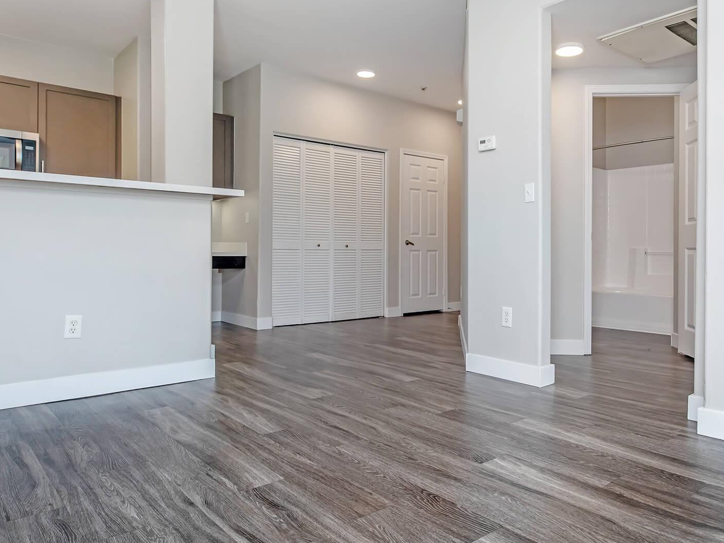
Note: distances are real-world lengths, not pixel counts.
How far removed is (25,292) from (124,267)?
18.0 inches

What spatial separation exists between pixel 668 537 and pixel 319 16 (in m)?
4.07

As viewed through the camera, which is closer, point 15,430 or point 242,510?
point 242,510

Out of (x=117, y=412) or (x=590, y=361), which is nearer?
(x=117, y=412)

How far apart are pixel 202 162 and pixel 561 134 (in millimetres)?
2647

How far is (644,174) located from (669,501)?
5.01 metres

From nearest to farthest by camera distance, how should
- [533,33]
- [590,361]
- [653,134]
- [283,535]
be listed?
[283,535], [533,33], [590,361], [653,134]

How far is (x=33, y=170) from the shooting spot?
4.89 metres

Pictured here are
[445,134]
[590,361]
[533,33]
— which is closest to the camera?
[533,33]

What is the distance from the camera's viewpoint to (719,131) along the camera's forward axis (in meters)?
2.17

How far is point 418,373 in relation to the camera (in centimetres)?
352

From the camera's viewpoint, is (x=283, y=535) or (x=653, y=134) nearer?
(x=283, y=535)

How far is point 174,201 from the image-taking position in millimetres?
3409

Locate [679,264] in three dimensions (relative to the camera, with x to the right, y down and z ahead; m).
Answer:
(2.41, -0.06, 4.13)

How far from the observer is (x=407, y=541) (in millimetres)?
1493

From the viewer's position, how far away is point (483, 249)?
3.47 metres

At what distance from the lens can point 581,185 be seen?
14.1ft

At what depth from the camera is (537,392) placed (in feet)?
9.85

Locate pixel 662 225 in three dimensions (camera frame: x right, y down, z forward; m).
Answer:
(3.14, -0.48, 5.70)

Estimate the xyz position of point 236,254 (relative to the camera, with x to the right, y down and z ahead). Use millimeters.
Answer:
(-1210, -175, 5898)

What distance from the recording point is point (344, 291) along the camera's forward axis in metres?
6.20

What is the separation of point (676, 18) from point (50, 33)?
4.67 m

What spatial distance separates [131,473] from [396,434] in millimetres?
951
